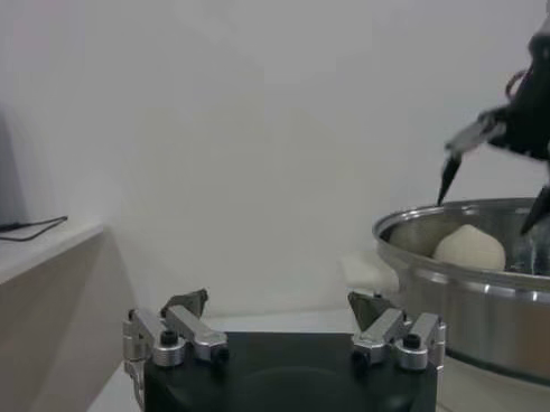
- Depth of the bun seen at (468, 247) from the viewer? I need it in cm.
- Roughly 42.8 cm from the viewpoint.
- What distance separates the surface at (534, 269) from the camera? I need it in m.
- 0.433 m from the camera.
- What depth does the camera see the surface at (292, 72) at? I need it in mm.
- Close to 637 mm.
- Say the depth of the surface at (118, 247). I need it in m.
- About 0.696 m from the camera.
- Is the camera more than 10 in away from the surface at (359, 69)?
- Yes.
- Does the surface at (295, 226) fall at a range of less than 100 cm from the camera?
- Yes.
